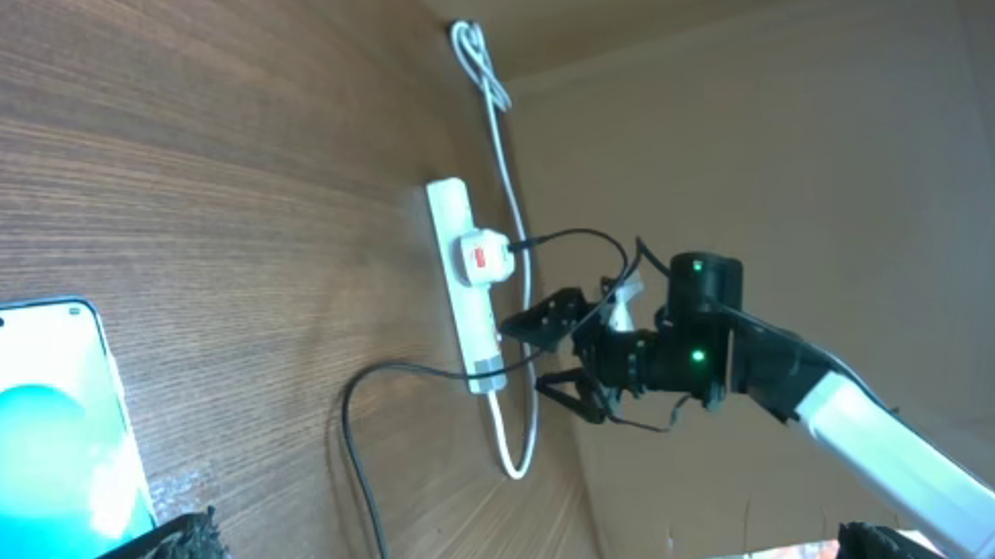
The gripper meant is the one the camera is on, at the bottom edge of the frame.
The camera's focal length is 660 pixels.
What about the phone at <19, 468>, within 9.3 cm of the jaw tips?
no
